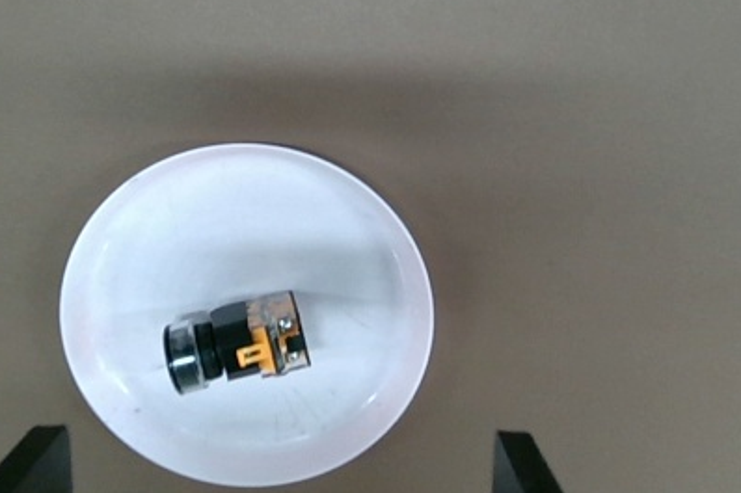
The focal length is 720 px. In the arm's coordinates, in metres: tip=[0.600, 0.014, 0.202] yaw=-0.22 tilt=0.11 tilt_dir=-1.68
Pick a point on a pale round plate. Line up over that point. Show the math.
Pale round plate: at (226, 222)
Spot straight below the gripper: (305, 218)
Gap right in the picture ≈ -0.040 m
Gap up in the picture ≈ -0.002 m
Picture right, in the arm's axes = (cos(yaw), sin(yaw)) = (cos(-0.22), sin(-0.22)) = (0.976, -0.218)
Picture up, in the arm's axes = (-sin(yaw), cos(yaw)) = (0.218, 0.976)
Move = gap right * picture right + gap up * picture up = -0.040 * (0.976, -0.218) + (-0.002) * (0.218, 0.976) = (-0.039, 0.007) m
Target = tip + move = (0.600, 0.014) + (-0.039, 0.007) = (0.561, 0.021) m
Length of the move = sqrt((-0.039)^2 + 0.007^2) = 0.040 m
Lined up before the move (within 0.02 m)? 0.040 >= 0.02, so no
